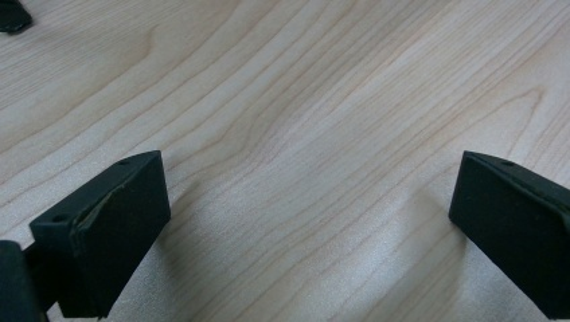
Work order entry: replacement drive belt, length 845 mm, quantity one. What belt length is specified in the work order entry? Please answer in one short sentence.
The specified belt length is 845 mm.
Camera distance of pixel (374, 102)? Tell me briefly.
Maybe 12.7 cm.
Tell me the distance between the camera and pixel (287, 278). Tell me briefly.
Approximately 9.9 cm.
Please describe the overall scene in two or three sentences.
The photo shows a pale surface with a wood-grain pattern, most of which is empty. Dark gripper fingers are visible at the lower left and right edges. A small part of a dark object can also be seen in the top left corner.
What's the depth of the wooden table @ (303, 101) in this frame? Tell me briefly.
Approximately 12.7 cm.
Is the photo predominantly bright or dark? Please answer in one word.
Bright
Give me the depth of pixel (268, 156). Tell me briefly.
Around 11.7 cm.
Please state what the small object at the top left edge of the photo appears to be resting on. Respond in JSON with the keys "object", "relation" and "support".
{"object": "small dark object", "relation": "on", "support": "surface with a wood-grain pattern"}
